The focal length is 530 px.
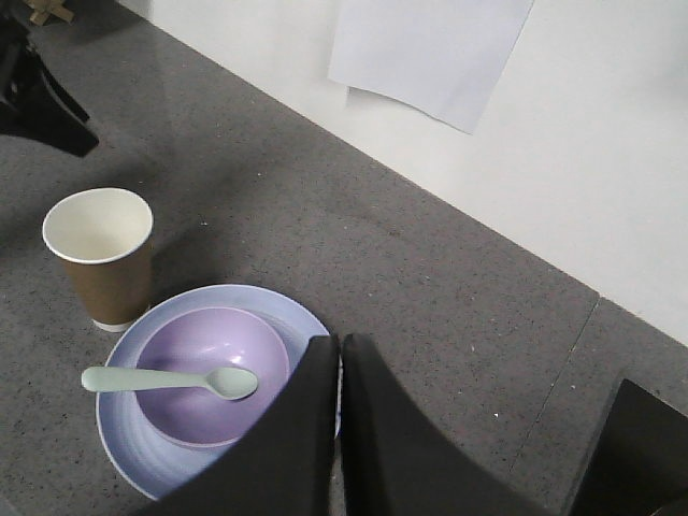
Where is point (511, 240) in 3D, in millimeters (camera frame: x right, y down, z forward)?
(217, -12, 705)

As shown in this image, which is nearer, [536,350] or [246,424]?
[246,424]

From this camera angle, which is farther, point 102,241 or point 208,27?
point 208,27

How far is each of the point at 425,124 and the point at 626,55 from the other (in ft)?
0.809

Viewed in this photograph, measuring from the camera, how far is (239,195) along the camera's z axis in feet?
2.217

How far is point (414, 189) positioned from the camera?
2.438 ft

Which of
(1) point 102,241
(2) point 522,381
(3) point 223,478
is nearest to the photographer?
(3) point 223,478

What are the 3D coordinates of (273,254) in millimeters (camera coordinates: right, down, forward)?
(-87, 6, 620)

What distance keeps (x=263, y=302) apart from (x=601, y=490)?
0.365 metres

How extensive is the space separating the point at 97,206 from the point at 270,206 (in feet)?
0.767

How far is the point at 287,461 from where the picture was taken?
6.9 centimetres

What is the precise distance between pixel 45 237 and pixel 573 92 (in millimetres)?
518

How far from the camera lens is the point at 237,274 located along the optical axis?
1.942 feet

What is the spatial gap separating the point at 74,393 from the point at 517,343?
0.452 meters

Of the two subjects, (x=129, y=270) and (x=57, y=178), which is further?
(x=57, y=178)

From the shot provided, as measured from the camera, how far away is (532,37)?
1.796 feet

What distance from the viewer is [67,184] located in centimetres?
64.0

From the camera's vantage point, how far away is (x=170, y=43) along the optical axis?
2.909ft

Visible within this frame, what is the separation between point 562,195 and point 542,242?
7.7cm

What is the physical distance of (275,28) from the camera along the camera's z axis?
2.468 feet

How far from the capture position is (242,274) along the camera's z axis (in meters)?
0.593

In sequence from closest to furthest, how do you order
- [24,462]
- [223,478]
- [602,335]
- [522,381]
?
[223,478] → [24,462] → [522,381] → [602,335]

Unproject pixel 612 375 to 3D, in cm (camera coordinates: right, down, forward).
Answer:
(29.1, 13.9, 59.0)
